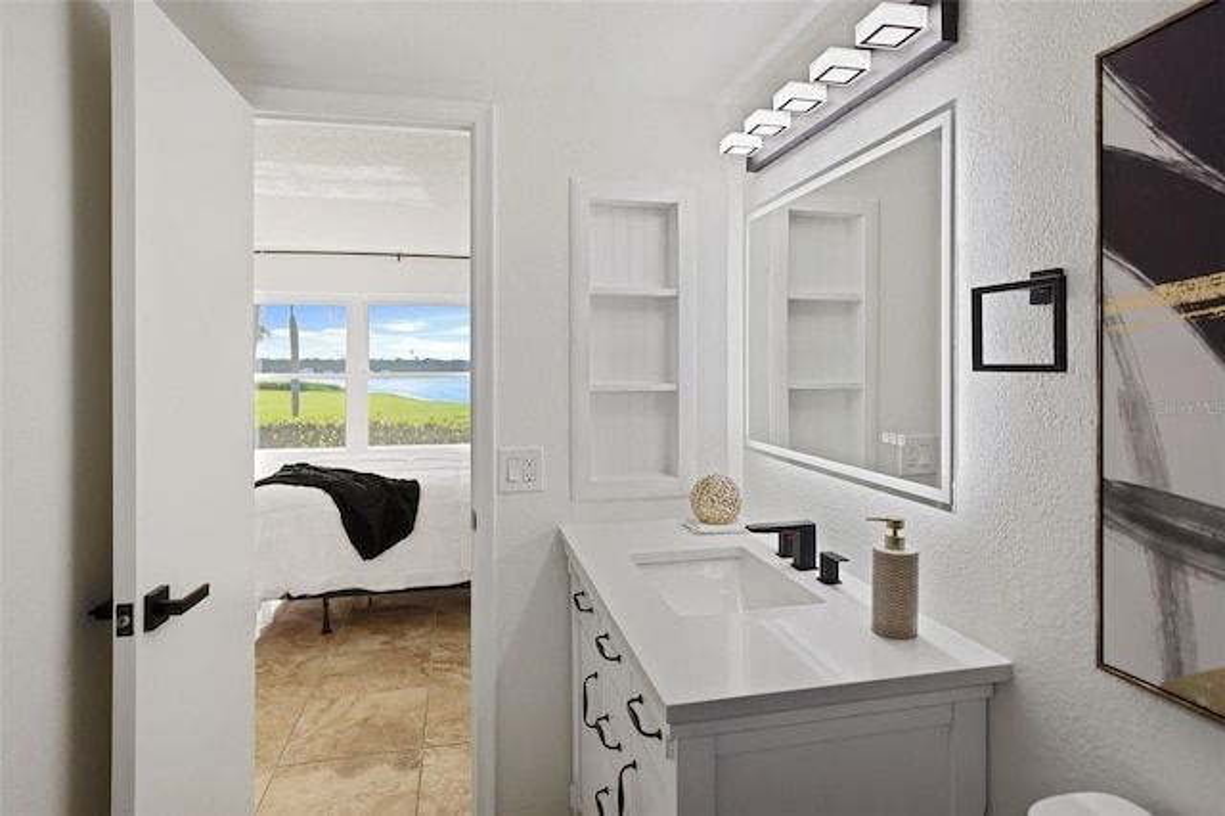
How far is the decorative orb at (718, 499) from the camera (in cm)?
209.2
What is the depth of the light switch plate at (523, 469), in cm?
216.0
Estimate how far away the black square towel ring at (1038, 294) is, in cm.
114.7
